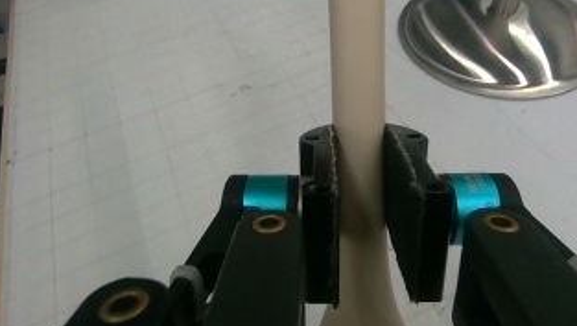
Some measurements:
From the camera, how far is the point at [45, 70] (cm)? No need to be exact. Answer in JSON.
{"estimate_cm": 33}
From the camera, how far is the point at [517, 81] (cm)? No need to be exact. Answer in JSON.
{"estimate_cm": 25}
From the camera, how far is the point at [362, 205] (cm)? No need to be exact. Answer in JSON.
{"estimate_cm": 11}
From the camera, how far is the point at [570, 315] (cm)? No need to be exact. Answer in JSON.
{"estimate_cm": 5}
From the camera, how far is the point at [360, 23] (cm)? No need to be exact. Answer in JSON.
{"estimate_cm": 9}
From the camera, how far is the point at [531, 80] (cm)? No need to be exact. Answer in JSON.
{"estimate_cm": 24}
